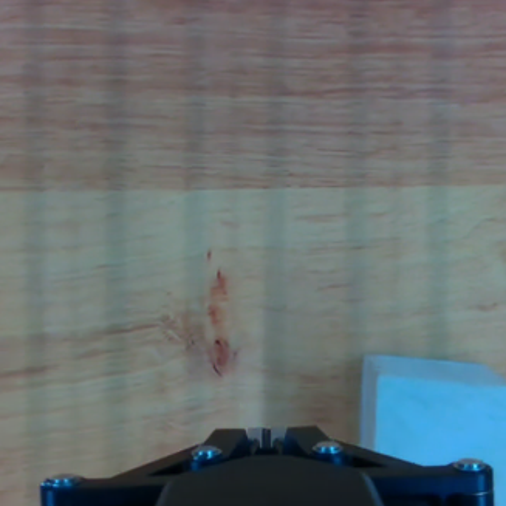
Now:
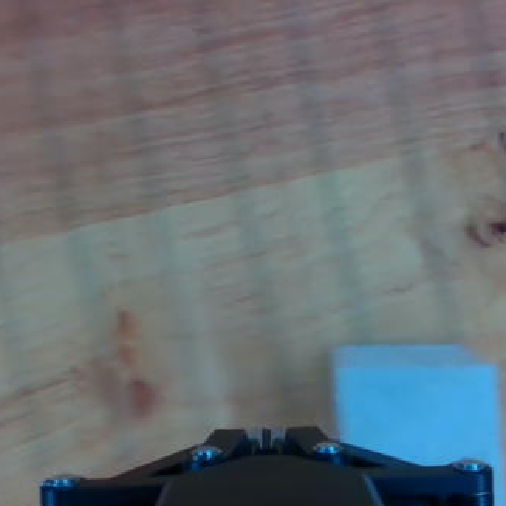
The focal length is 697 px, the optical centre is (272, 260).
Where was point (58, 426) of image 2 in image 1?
[141, 367]
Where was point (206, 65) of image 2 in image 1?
[349, 63]
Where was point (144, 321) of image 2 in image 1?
[242, 287]
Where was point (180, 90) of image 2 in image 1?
[320, 81]
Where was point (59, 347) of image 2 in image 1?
[158, 295]
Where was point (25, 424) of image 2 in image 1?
[111, 359]
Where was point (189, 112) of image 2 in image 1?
[324, 103]
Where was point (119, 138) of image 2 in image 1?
[254, 114]
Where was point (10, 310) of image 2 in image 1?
[119, 251]
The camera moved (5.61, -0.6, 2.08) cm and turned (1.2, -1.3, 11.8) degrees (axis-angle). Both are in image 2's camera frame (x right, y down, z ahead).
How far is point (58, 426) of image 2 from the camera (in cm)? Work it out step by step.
Same point in image 1: (141, 367)
Lens distortion: small
Without the rotation = (141, 367) rotated by (-1.2, 1.3, -11.8) degrees = (183, 404)
Disparity in x = 183 - 58 = 125 px
Pixels from centre = 183 - 272 = -89 px
Depth = (focal length * move right - pixels from centre * move ahead) / disparity = (697 * 5.61 - (-89) * 2.08) / 125 = (3910.17 - (-185.12)) / 125 = 4095.29 / 125 = 32.8 cm
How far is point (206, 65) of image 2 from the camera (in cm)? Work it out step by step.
Same point in image 1: (349, 63)
Lens distortion: small
Without the rotation = (349, 63) rotated by (-1.2, 1.3, -11.8) degrees = (324, 65)
Disparity in x = 324 - 206 = 118 px
Pixels from centre = 324 - 272 = 52 px
Depth = (focal length * move right - pixels from centre * move ahead) / disparity = (697 * 5.61 - 52 * 2.08) / 118 = (3910.17 - 108.16) / 118 = 3802.01 / 118 = 32.2 cm
